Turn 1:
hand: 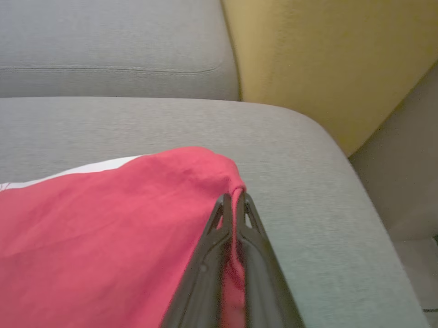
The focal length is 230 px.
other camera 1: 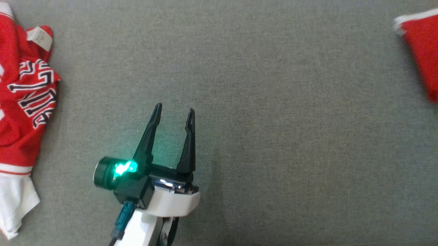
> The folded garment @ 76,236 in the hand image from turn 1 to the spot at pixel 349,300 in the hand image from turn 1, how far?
203 millimeters
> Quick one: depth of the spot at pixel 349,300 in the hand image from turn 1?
158 millimeters
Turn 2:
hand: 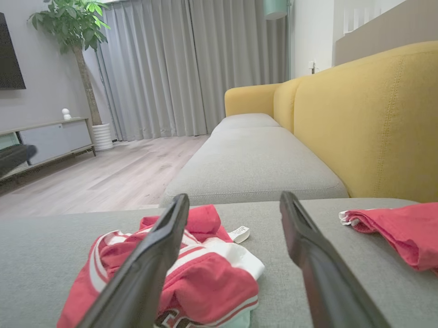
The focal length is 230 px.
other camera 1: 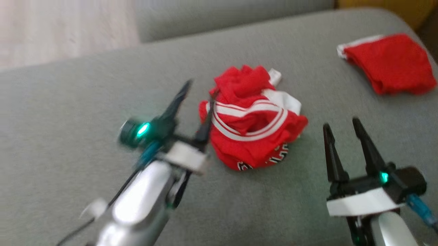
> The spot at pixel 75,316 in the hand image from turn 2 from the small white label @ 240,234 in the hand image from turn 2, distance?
211 millimeters
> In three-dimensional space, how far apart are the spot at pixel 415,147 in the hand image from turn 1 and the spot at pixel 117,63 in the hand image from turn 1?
557 millimeters
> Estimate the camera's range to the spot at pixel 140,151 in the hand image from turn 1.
226 millimeters
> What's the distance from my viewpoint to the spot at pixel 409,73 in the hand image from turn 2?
466 millimeters
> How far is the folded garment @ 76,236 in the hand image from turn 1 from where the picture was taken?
146 millimeters
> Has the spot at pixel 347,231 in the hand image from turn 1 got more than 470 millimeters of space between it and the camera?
no
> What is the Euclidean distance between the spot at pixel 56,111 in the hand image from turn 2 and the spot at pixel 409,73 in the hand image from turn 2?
3421 millimeters
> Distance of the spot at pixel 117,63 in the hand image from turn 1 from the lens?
378 millimeters
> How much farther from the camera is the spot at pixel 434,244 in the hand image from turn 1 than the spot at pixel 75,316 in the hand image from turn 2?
398 millimeters
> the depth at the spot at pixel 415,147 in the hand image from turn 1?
409 millimeters
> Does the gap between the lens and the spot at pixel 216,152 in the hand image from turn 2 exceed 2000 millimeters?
no
